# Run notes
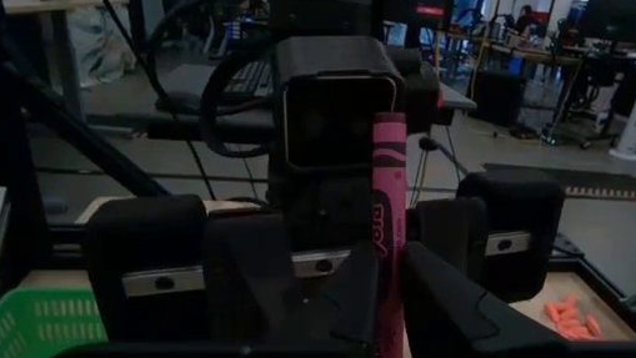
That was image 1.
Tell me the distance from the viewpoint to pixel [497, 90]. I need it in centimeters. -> 435.9
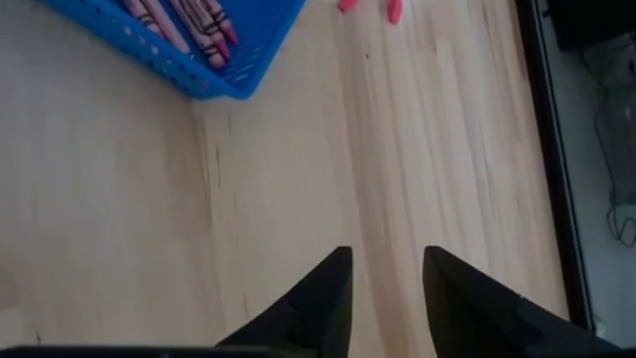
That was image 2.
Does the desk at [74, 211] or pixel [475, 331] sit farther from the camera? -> desk at [74, 211]
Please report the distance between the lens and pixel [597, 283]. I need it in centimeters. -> 211.5
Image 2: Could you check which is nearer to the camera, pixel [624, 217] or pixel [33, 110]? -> pixel [33, 110]
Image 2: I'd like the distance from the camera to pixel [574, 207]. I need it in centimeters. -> 44.5
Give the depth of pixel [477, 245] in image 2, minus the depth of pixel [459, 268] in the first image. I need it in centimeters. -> 22.7
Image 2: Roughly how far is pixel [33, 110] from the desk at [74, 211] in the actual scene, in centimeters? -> 5.3
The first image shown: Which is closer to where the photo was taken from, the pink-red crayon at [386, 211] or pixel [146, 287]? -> pink-red crayon at [386, 211]
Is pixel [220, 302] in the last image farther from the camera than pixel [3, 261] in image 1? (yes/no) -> no
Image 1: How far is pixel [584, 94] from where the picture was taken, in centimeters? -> 411.0
